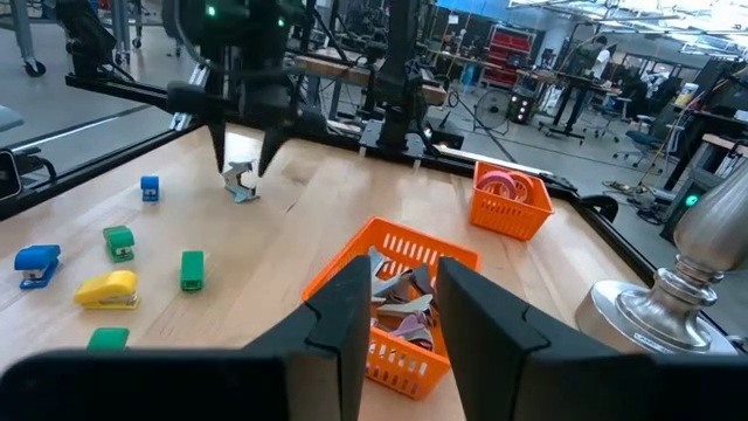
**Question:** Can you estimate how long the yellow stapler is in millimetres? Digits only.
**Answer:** 39

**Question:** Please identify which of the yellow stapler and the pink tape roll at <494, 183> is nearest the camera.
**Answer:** yellow stapler

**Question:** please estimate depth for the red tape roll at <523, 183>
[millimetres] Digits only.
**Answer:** 603

